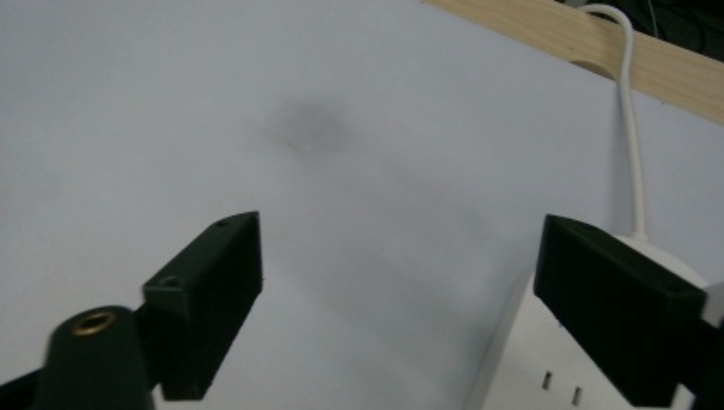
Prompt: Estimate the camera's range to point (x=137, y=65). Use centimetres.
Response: 29.7 centimetres

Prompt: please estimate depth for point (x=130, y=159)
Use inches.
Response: 10.1 inches

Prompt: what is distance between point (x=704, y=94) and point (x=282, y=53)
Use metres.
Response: 0.312 metres

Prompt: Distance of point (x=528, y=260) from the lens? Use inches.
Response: 8.4 inches

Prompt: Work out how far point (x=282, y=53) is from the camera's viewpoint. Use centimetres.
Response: 29.6 centimetres

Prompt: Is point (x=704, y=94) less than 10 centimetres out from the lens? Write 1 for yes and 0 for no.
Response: 0

